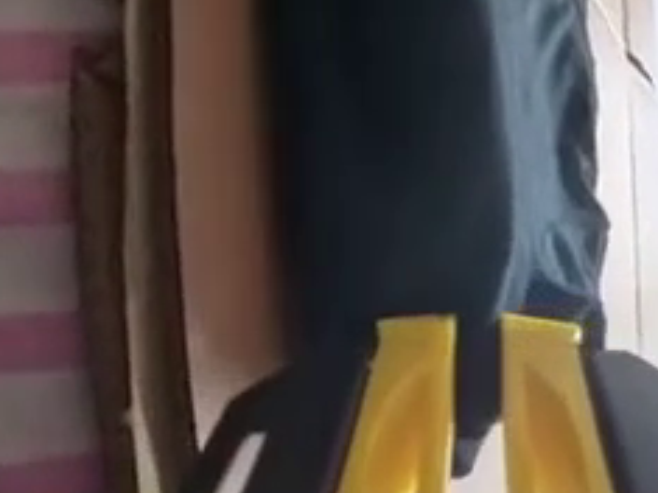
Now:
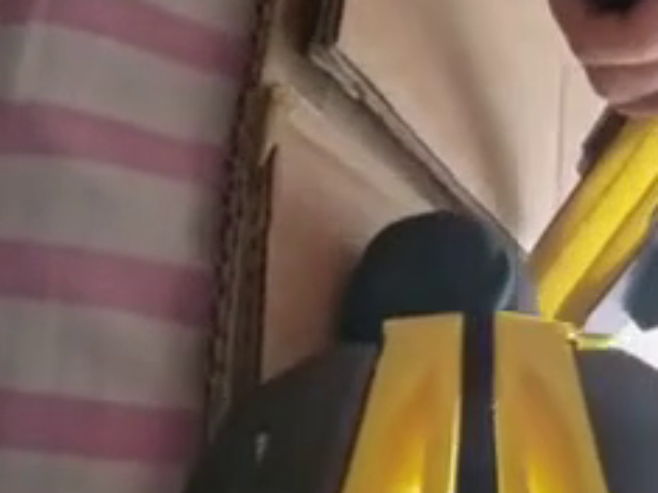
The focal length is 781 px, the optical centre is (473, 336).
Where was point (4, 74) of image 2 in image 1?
out of view
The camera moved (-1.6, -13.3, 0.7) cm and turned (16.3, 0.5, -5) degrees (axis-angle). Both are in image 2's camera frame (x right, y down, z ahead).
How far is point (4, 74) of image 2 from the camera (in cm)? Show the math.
In image 1: out of view, so can't triangulate
Depth ≈ 19.4 cm
